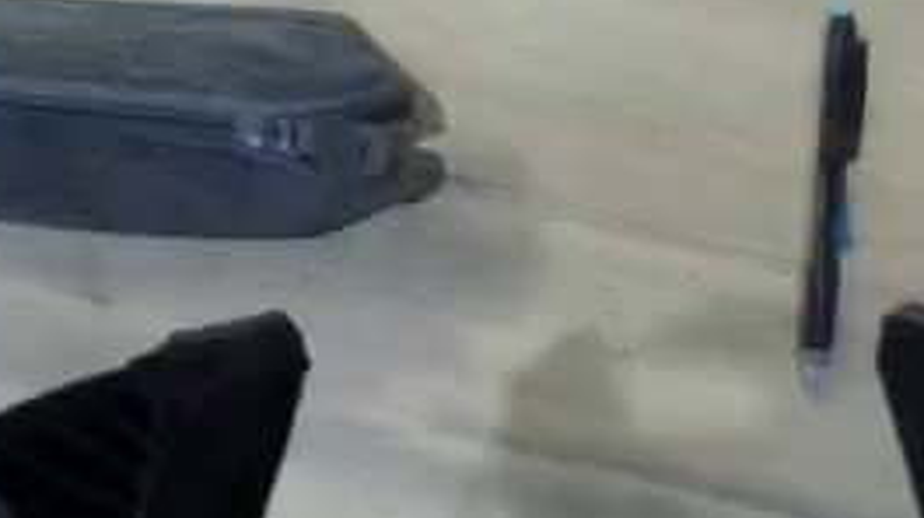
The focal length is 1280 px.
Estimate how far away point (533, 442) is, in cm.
48.3
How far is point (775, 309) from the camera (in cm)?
48.5
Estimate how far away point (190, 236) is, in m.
0.47
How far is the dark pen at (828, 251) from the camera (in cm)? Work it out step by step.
Actual size ≈ 14.5 cm
Opposite edges: (815, 393), (850, 14)
Size in pixels = √((850 − 815)² + (393 − 14)²) = 381 px
Distance from the camera = focal length × actual size / size in pixels = 1280 × 14.5 / 381 = 48.7 cm
